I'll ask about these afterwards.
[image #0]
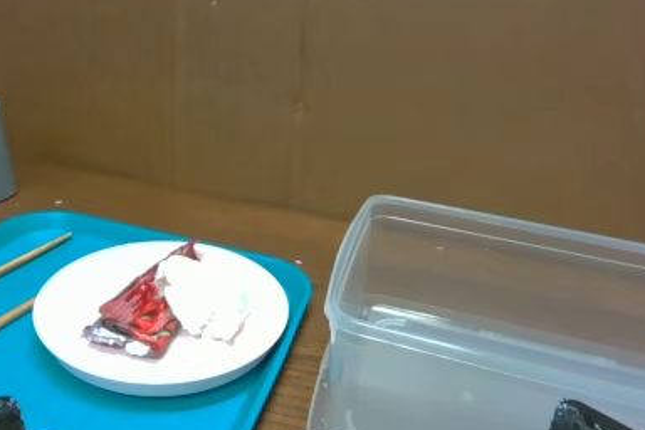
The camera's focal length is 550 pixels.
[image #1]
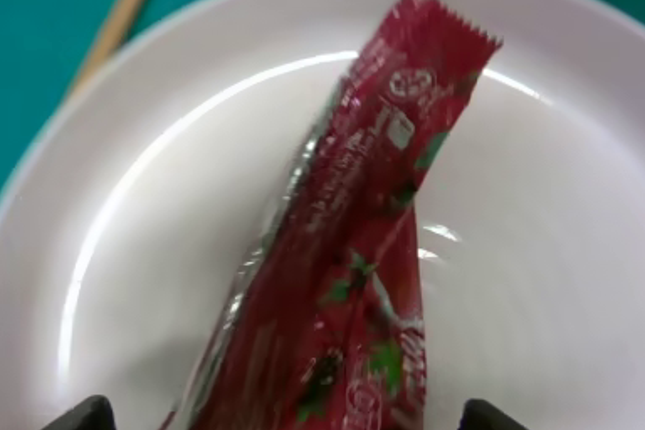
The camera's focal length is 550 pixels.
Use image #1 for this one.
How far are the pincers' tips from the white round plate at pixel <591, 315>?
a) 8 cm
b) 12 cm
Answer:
a) 8 cm
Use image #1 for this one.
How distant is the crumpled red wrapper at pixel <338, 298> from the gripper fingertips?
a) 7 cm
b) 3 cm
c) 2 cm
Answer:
b) 3 cm
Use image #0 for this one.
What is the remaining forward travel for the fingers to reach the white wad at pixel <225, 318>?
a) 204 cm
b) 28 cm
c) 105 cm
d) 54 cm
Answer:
b) 28 cm
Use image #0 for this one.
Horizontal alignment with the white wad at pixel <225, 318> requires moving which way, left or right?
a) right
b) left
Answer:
b) left
